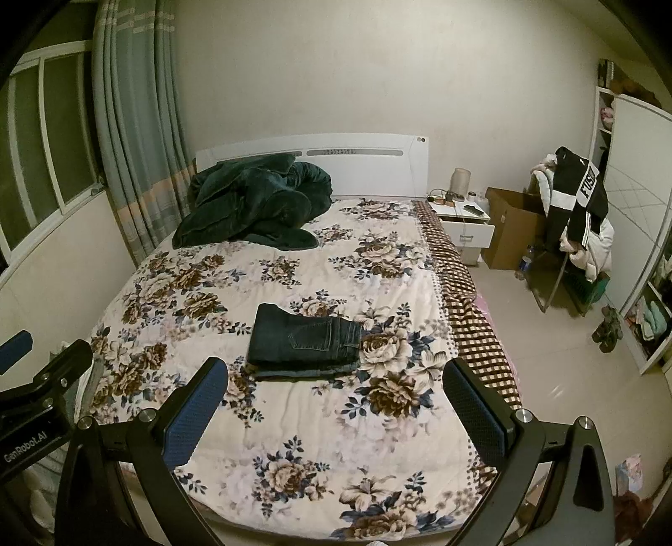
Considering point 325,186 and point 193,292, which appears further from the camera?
point 325,186

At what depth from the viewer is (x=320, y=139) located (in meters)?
1.62

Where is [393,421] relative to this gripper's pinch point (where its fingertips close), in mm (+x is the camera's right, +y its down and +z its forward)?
(153, 318, 459)

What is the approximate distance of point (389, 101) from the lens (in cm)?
144.7

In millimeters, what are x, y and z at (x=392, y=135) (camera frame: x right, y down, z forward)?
(416, -1055, 1575)

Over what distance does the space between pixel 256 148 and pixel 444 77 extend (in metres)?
1.50

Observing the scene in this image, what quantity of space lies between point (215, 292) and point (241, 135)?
1.34m

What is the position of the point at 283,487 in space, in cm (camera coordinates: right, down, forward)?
(-12.3, 49.9, 47.9)

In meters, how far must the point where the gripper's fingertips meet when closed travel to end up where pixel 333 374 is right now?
0.62

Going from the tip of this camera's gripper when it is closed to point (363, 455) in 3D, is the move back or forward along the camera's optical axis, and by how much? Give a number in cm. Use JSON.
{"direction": "forward", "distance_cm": 40.4}

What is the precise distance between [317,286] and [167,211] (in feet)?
4.66

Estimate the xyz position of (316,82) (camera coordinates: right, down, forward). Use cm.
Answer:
(-12.0, -140.2, 139.4)

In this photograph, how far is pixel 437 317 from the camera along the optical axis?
0.84 metres

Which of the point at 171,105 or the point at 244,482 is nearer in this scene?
the point at 244,482

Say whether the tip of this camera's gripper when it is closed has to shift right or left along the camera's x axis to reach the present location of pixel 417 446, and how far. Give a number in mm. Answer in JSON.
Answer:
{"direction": "right", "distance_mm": 208}

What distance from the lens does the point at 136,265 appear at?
1.36 m

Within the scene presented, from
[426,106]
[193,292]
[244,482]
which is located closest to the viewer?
[244,482]

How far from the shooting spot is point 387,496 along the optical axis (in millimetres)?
451

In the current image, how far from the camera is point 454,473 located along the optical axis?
0.46 m

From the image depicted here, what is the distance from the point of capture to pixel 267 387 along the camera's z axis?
68.2 cm

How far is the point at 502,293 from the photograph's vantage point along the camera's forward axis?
163.4 cm

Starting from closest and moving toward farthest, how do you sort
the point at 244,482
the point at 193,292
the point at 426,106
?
the point at 244,482, the point at 193,292, the point at 426,106

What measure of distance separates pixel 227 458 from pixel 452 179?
2.14m

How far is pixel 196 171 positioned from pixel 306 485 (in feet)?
7.20

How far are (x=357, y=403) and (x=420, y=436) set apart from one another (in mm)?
194

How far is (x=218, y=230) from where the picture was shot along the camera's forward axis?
4.177ft

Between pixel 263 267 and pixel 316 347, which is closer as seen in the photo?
pixel 316 347
